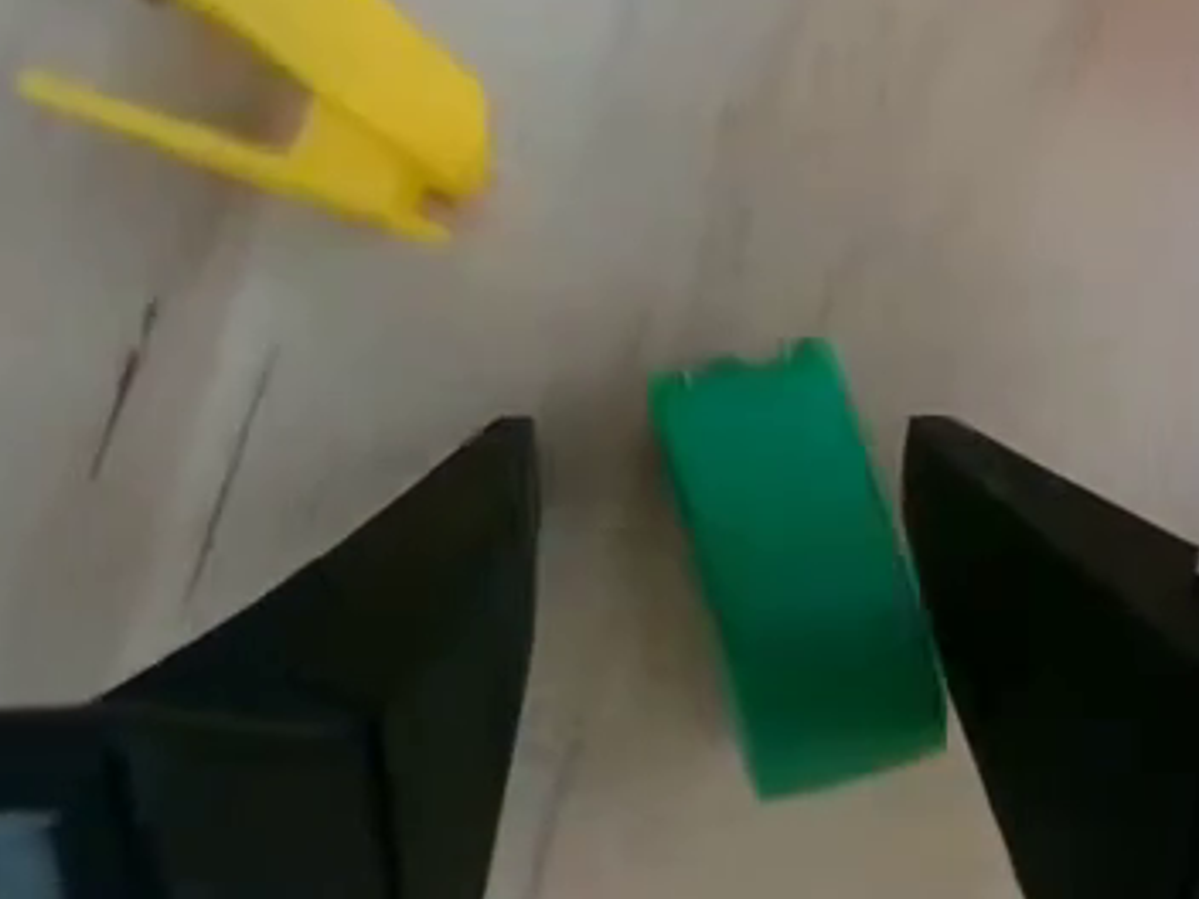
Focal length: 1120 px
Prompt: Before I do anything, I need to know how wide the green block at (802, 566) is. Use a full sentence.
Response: The green block at (802, 566) measures 0.7 inches across.

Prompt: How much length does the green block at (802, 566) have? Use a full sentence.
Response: Taking its longest dimension, the green block at (802, 566) measures about 1.4 inches.

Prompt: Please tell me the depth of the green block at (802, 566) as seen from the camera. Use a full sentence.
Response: From the viewpoint of this photo, the green block at (802, 566) is 3.7 inches away.

